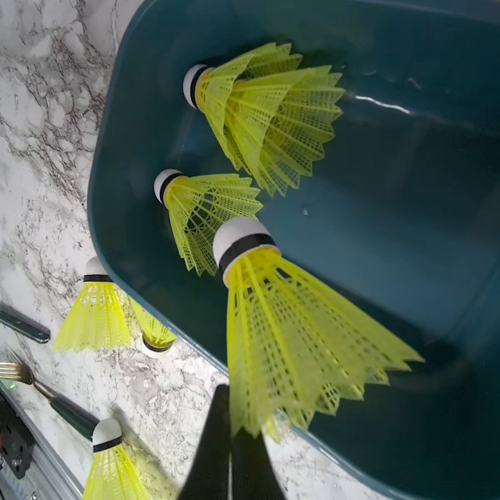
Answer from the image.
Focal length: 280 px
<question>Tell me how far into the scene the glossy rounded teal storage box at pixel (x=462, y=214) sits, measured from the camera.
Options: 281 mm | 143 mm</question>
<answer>143 mm</answer>
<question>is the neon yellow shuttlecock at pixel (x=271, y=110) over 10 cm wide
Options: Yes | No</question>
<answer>No</answer>
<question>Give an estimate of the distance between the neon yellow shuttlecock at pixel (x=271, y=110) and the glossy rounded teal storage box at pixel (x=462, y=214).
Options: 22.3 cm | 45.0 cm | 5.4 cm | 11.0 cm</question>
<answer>11.0 cm</answer>
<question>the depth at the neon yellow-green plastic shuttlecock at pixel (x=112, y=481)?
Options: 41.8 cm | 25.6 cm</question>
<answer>25.6 cm</answer>
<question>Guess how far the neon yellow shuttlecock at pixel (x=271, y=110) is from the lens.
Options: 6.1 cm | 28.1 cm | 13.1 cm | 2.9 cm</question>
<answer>13.1 cm</answer>
